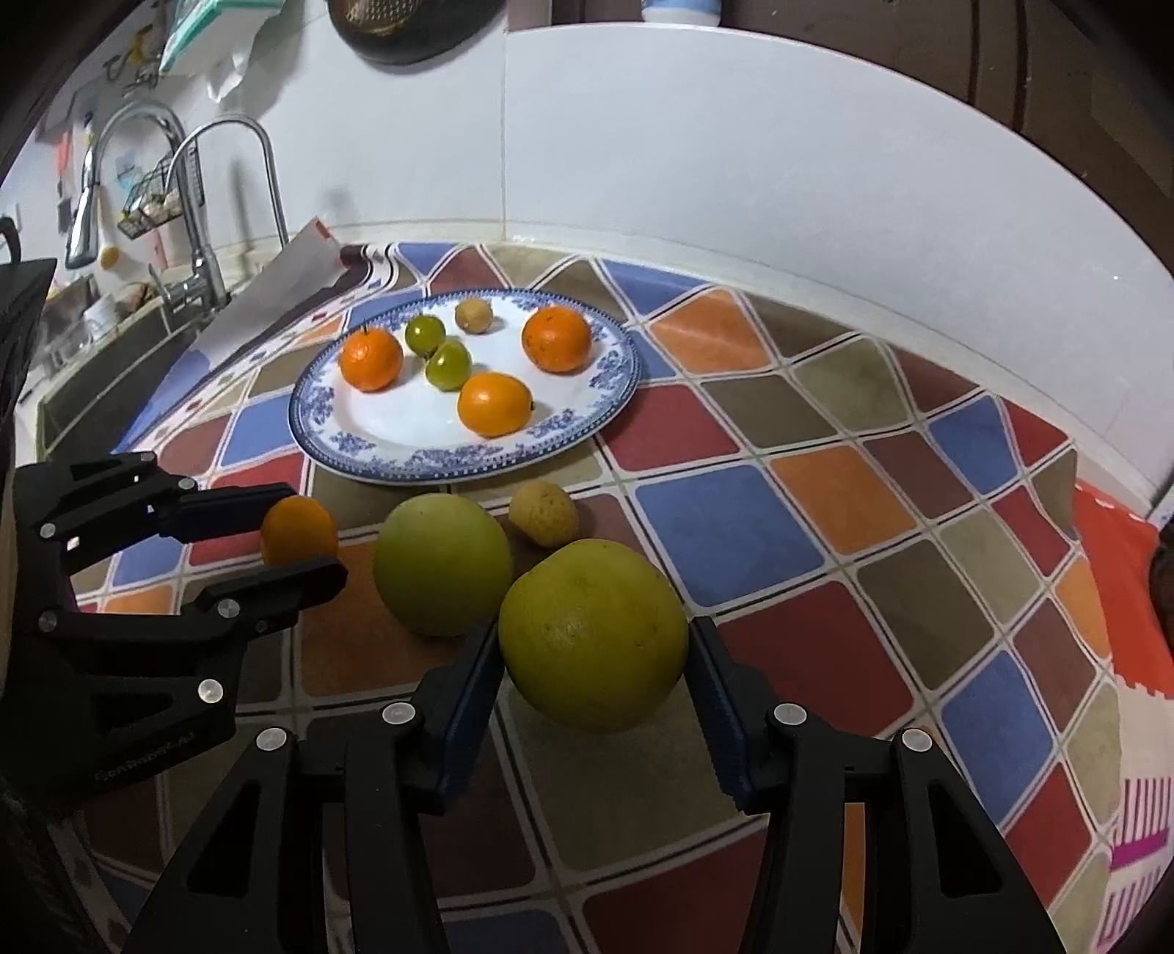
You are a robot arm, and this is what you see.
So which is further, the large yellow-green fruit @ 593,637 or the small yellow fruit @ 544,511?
the small yellow fruit
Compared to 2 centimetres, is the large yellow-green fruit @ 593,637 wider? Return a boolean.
true
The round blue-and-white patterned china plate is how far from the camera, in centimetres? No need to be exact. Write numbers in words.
twenty-three centimetres
